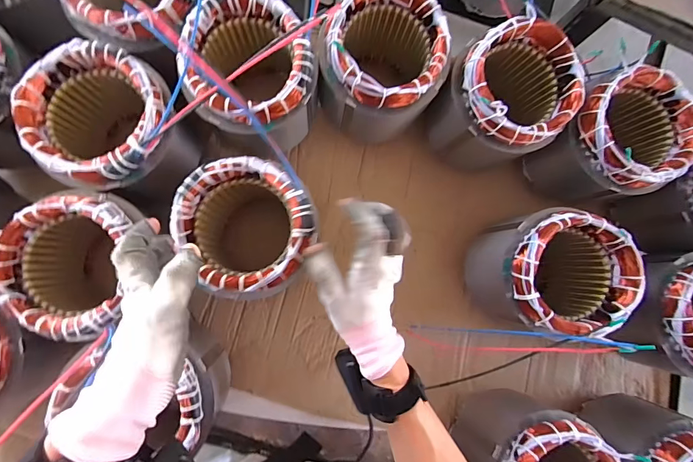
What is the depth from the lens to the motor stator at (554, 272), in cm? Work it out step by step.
Edges: (463, 275), (646, 275)
Actual size parallel to the image plane ≈ 23.9 cm
Size in pixels = 646 - 463 = 183 px
Focal length ≈ 380 px
Depth = focal length × actual size / size in pixels = 380 × 23.9 / 183 = 49.6 cm
